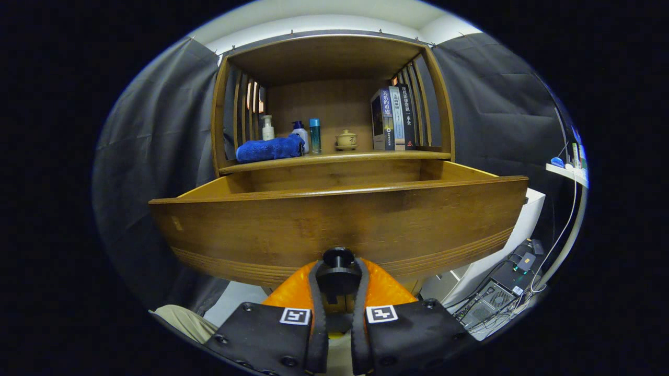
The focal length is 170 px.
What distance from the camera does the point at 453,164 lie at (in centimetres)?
28.1

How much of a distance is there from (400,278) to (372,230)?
3.44 inches

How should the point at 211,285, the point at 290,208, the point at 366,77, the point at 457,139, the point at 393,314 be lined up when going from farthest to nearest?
the point at 457,139
the point at 211,285
the point at 366,77
the point at 290,208
the point at 393,314

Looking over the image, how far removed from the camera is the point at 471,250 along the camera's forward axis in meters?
0.161

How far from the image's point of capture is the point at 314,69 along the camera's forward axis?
0.427m

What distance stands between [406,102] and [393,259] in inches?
20.14

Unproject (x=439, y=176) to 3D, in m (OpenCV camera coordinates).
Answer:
(0.223, -0.047, 0.334)

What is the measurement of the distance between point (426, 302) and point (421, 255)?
0.103m

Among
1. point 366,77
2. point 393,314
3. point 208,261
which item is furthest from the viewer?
point 366,77

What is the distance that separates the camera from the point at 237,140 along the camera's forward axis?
1.217 ft

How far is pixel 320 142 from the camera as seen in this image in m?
0.569

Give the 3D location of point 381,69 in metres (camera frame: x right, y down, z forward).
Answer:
(0.150, -0.518, 0.438)

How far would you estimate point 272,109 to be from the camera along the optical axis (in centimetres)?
56.1

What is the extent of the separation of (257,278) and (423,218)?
19.4cm

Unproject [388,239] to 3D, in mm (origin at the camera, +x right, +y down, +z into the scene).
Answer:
(44, 47, 147)

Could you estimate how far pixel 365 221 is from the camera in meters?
0.139

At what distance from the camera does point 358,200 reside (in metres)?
0.132

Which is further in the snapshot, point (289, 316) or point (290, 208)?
point (290, 208)

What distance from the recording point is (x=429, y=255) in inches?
6.18

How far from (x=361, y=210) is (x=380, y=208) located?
0.052 feet

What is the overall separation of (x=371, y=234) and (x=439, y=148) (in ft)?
1.136

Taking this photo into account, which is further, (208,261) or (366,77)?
(366,77)

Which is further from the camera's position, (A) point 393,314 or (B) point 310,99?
(B) point 310,99
